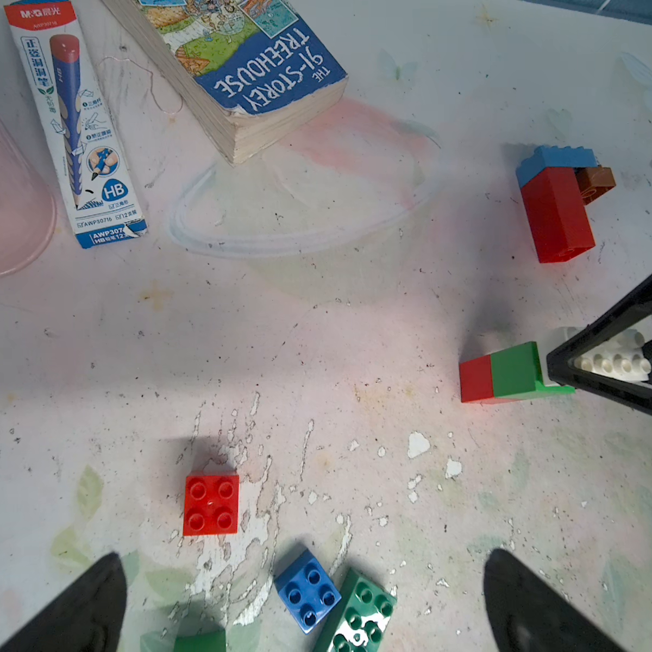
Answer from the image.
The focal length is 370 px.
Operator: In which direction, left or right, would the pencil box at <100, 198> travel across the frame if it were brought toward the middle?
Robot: right
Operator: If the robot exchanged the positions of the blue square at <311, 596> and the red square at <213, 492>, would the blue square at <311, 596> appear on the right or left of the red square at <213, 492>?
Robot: left
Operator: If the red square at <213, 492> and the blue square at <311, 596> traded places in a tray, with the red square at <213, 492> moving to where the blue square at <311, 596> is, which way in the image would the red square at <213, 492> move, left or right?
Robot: right
